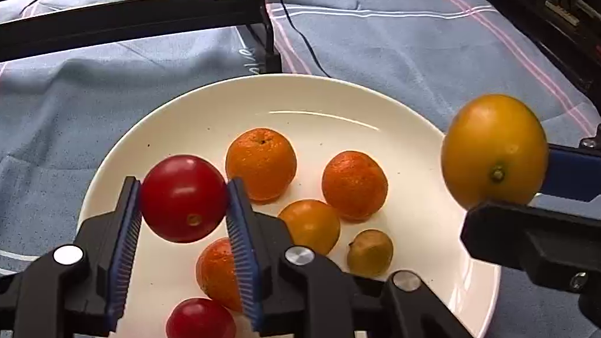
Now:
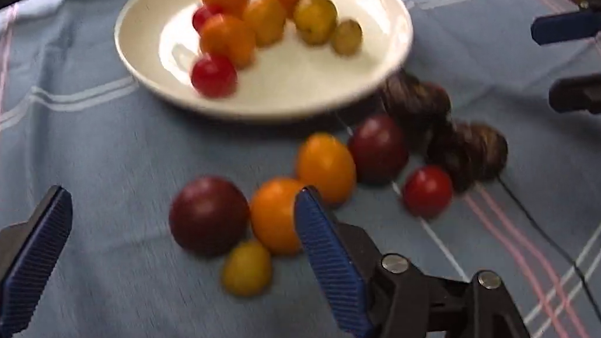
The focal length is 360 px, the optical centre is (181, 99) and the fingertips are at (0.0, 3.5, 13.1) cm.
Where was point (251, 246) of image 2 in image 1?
out of view
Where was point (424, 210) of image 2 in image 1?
out of view
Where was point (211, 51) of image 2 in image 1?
[207, 287]
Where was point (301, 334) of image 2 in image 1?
out of view
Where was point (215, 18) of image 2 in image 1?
[222, 237]
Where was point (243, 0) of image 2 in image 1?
[283, 176]
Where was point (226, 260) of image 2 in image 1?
out of view
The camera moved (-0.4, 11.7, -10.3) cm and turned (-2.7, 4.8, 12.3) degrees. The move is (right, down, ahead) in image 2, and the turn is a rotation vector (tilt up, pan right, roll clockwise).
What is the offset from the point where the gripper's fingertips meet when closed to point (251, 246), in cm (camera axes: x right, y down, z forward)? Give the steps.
In image 1: out of view, so can't triangulate
Depth by eye ~ 15.8 cm
Right of the camera ~ 3.3 cm
Down from the camera ~ 7.0 cm
From the fingertips = (right, down, depth) - fingertips = (3.3, 7.0, 15.8) - (0.0, 3.5, 13.1) = (3.3, 3.5, 2.7) cm
If I closed now, would that point be between the fingertips? no
